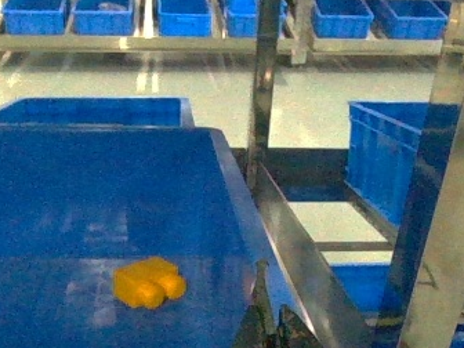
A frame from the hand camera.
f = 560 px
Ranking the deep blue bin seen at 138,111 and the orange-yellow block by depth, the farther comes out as the deep blue bin.
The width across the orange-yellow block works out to 3 in.
